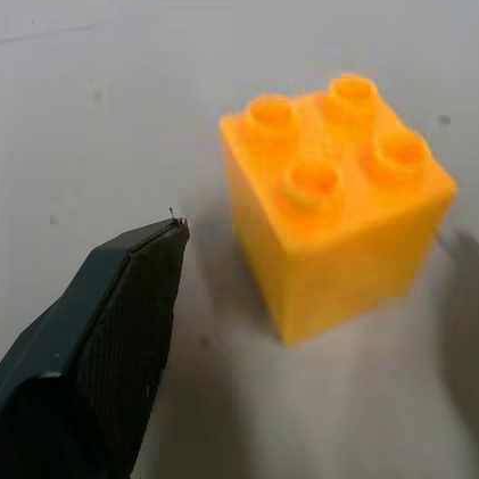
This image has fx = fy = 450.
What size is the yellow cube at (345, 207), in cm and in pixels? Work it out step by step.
Physical size ~ 4.5 cm
Edge pixels: (301, 96), (383, 300)
Size in the image = sqrt((383 - 301)**2 + (300 - 96)**2) = 220 px
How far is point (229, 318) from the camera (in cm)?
9.6
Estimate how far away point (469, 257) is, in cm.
10.5
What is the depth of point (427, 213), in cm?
7.9
